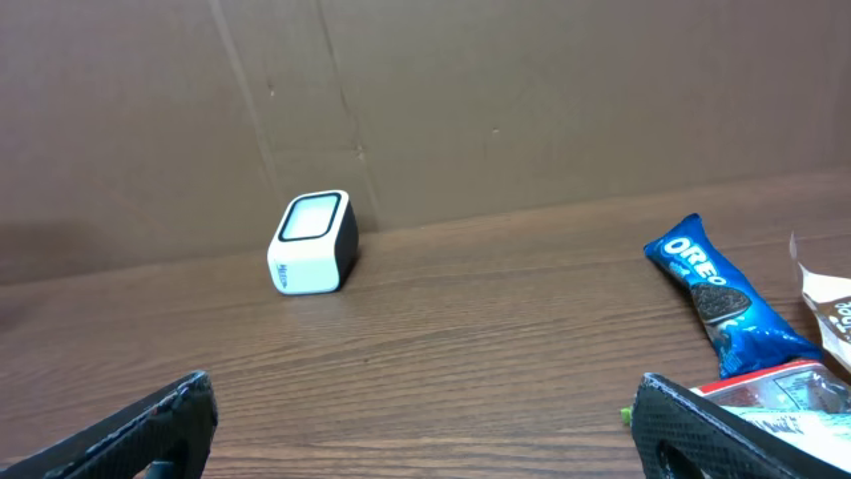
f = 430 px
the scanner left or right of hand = Left
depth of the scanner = 20.5 in
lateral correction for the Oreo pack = Right
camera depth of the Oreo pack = 12.7 in
